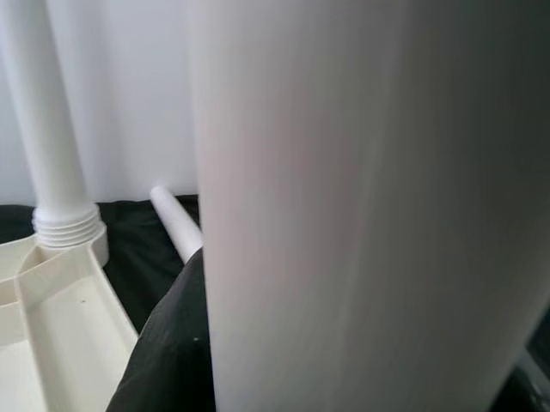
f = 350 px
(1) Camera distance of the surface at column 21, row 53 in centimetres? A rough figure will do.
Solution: 33 cm
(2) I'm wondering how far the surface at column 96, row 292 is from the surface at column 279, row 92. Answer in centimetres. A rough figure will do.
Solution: 40 cm
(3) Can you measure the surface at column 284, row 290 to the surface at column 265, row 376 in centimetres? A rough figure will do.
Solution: 2 cm
